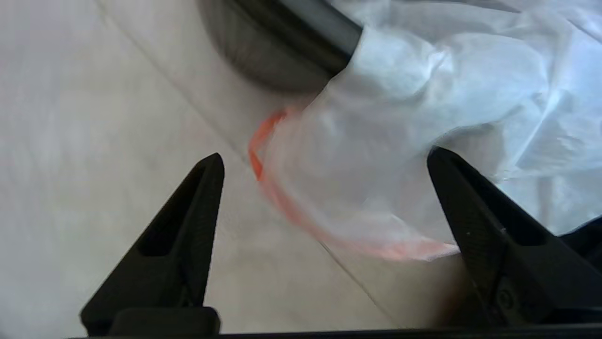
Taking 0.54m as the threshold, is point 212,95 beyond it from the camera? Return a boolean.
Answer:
false
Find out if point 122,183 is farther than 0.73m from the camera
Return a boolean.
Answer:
false
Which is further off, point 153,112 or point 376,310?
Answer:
Depth comparison of point 153,112 and point 376,310: the farther is point 376,310.
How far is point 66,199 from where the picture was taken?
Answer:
Point 66,199 lies at roughly 0.302m from the camera.
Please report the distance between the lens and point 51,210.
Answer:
The depth of point 51,210 is 0.301m.
